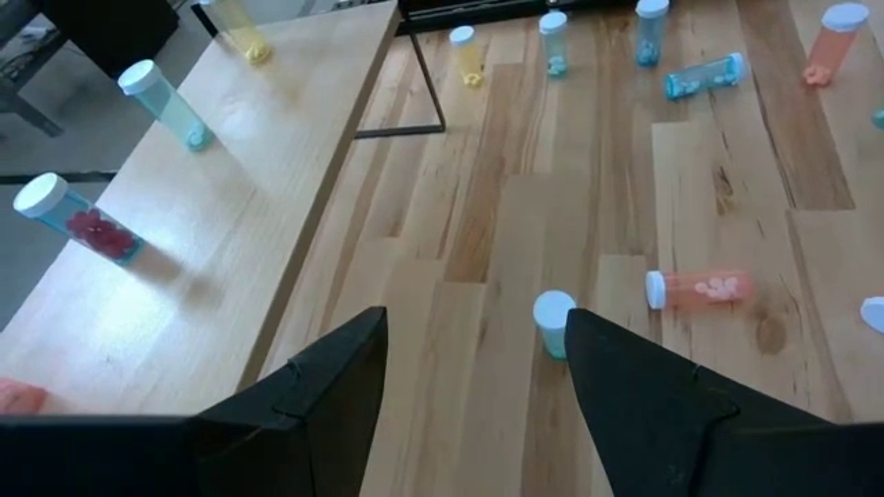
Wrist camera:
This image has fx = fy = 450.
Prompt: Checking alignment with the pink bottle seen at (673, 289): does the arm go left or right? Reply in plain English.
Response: To grasp the pink bottle seen at (673, 289), the jaws have to slide right.

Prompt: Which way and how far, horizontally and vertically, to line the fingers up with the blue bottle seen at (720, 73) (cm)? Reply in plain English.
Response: In the plane perpendicular to the gripper's axis, the tool must move to align with the blue bottle seen at (720, 73) by 24.2 cm right and 7.1 cm up.

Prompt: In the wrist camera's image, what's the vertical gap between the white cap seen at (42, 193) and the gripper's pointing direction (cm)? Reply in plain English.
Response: In tool coordinates, the vertical delta from the gripper's pointing axis to the white cap seen at (42, 193) is 0.3 cm up.

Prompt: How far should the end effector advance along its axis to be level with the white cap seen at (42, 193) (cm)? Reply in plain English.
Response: Depth-wise, along the approach, the white cap seen at (42, 193) lies in front of the fingers by 14.0 cm.

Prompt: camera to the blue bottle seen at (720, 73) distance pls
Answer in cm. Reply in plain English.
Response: The range from the camera to the blue bottle seen at (720, 73) is 40.7 cm.

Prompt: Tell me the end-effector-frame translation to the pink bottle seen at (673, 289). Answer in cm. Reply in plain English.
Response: In the gripper's frame, the offset from the fingertips to the pink bottle seen at (673, 289) is 14.6 cm right, 7.3 cm down and 18.3 cm forward.

